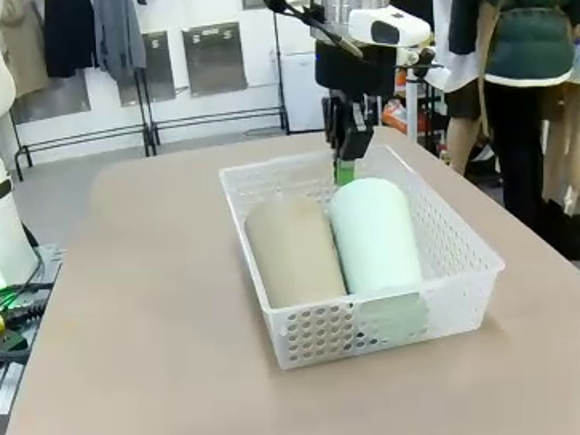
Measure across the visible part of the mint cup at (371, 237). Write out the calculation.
Real size ≈ 7.5 cm
Endpoints: (335, 245), (412, 228)
Size in pixels = √((412 − 335)² + (245 − 228)²) = 79 px
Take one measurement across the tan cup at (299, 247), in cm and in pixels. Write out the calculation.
Real size ≈ 7.5 cm
Endpoints: (255, 259), (332, 240)
Size in pixels = √((332 − 255)² + (259 − 240)²) = 79 px
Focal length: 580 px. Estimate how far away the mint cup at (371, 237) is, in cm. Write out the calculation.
Depth = focal length × real size / size in pixels = 580 × 7.5 / 79 = 55.1 cm
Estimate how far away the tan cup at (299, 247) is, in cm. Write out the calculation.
Depth = focal length × real size / size in pixels = 580 × 7.5 / 79 = 55.1 cm
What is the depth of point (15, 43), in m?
3.380
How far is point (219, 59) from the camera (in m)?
3.834
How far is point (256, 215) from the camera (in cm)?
55.2
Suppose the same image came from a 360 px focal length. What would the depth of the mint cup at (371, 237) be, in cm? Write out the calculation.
Depth = focal length × real size / size in pixels = 360 × 7.5 / 79 = 34.2 cm
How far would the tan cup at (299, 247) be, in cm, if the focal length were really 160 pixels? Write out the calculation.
Depth = focal length × real size / size in pixels = 160 × 7.5 / 79 = 15.2 cm
